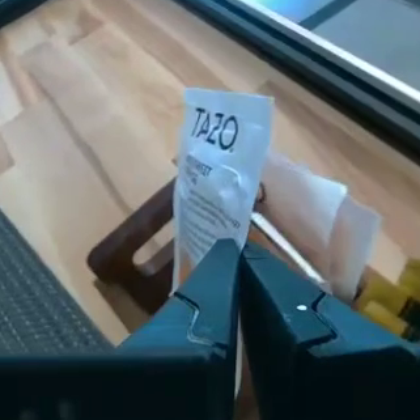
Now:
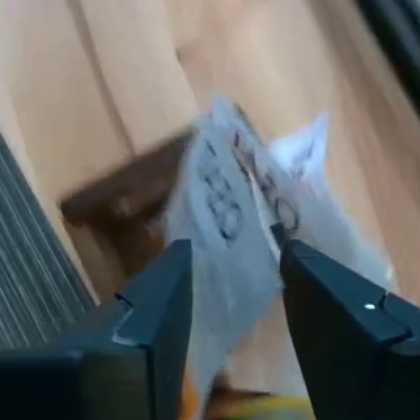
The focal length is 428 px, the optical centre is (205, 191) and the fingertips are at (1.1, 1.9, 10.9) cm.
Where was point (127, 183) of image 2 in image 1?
[138, 226]
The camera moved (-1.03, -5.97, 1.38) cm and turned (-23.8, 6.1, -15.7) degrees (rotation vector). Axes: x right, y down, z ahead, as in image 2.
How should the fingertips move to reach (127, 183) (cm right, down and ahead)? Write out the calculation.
Match in image 1: (138, 226)
Lens distortion: small
Without the rotation = (138, 226) rotated by (23.8, -6.1, 15.7) degrees = (103, 15)
Disparity in y = 15 - 183 = -168 px
Pixels from centre = 15 - 191 = -176 px
Depth = (focal length * move down - pixels from centre * move ahead) / disparity = (428 * (-5.97) - (-176) * 1.38) / (-168) = (-2555.16 - (-242.88)) / (-168) = -2312.28 / (-168) = 13.8 cm
Right of the camera = (x - centre x) * depth / focal length = (127 - 205) * 13.8 / 428 = -2.5 cm
Down from the camera = (y - centre y) * depth / focal length = (183 - 191) * 13.8 / 428 = -0.3 cm
From the fingertips = (right, down, depth) - fingertips = (-2.5, -0.3, 13.8) - (1.1, 1.9, 10.9) = (-3.6, -2.2, 2.9) cm
Would closing now pinch that exact spot? no
